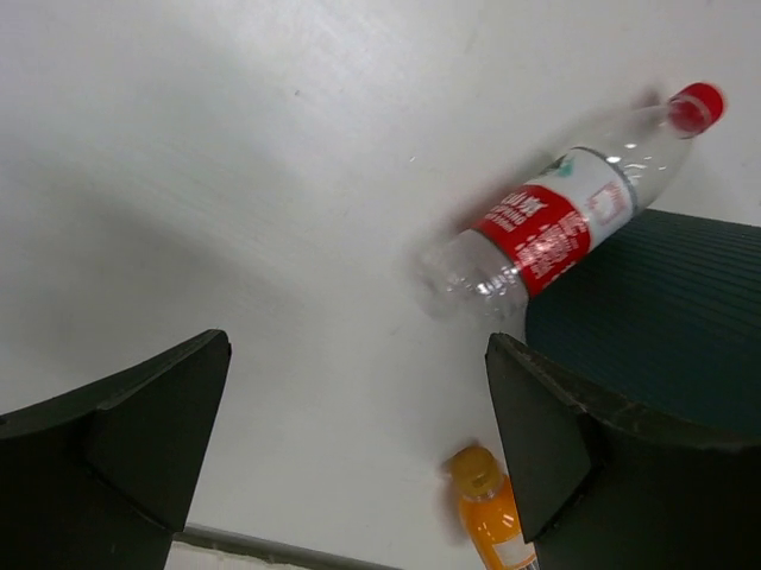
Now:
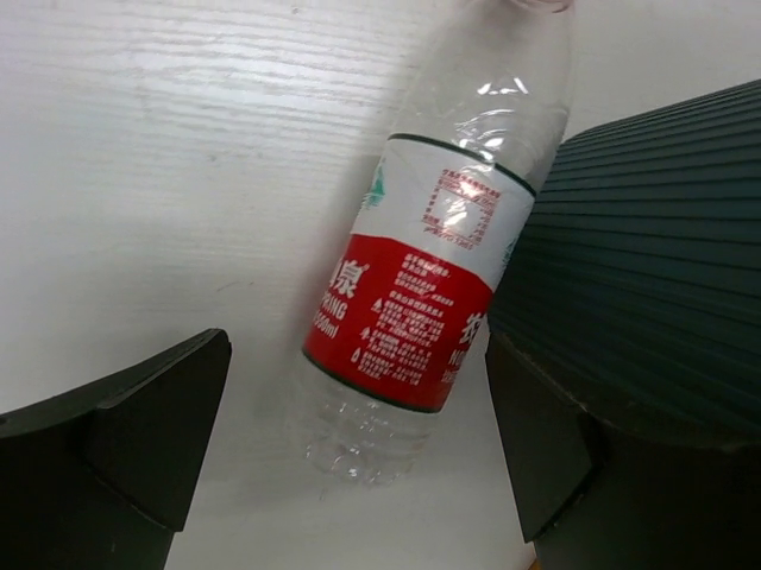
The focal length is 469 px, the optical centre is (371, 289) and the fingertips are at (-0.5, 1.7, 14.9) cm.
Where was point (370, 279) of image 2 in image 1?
[544, 213]
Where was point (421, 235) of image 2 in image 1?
[582, 206]
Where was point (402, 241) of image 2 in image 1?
[572, 204]
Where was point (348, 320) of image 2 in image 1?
[523, 227]
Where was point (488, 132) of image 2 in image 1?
[634, 175]
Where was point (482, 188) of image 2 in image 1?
[620, 200]
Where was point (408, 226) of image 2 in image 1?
[578, 198]
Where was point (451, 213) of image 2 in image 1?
[602, 203]
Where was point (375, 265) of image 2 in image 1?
[551, 207]
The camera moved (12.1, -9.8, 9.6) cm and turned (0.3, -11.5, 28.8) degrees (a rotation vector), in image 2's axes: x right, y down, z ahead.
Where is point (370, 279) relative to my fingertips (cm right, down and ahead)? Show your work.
In image 1: (544, 213)
Lens distortion: small
With the camera's turn undone = (544, 213) rotated by (-0.3, 11.5, -28.8) degrees = (591, 104)
Parallax in x = 591 − 370 = 221 px
Pixels from centre = 591 − 371 = 220 px
Depth = (focal length × move right − pixels from centre × move ahead) ÷ parallax = (469 × 12.1 − 220 × 9.6) ÷ 221 = (5674.9 − 2112) ÷ 221 = 3562.9 ÷ 221 = 16.1 cm
Right of the camera = (x − centre x) × depth ÷ focal length = (370 − 371) × 16.1 ÷ 469 = 0.0 cm
Down from the camera = (y − centre y) × depth ÷ focal length = (279 − 289) × 16.1 ÷ 469 = -0.3 cm
Offset = (right, down, depth) − fingertips = (0.0, -0.3, 16.1) − (-0.5, 1.7, 14.9) = (0.5, -2.0, 1.2) cm
Between the fingers? no
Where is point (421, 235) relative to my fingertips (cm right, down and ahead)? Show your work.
In image 1: (582, 206)
Lens distortion: small
With the camera's turn undone = (582, 206) rotated by (-0.3, 11.5, -28.8) degrees = (627, 74)
Parallax in x = 627 − 421 = 206 px
Pixels from centre = 627 − 371 = 256 px
Depth = (focal length × move right − pixels from centre × move ahead) ÷ parallax = (469 × 12.1 − 256 × 9.6) ÷ 206 = (5674.9 − 2457.6) ÷ 206 = 3217.3 ÷ 206 = 15.6 cm
Right of the camera = (x − centre x) × depth ÷ focal length = (421 − 371) × 15.6 ÷ 469 = 1.7 cm
Down from the camera = (y − centre y) × depth ÷ focal length = (235 − 289) × 15.6 ÷ 469 = -1.8 cm
Offset = (right, down, depth) − fingertips = (1.7, -1.8, 15.6) − (-0.5, 1.7, 14.9) = (2.2, -3.5, 0.7) cm
Between the fingers? no
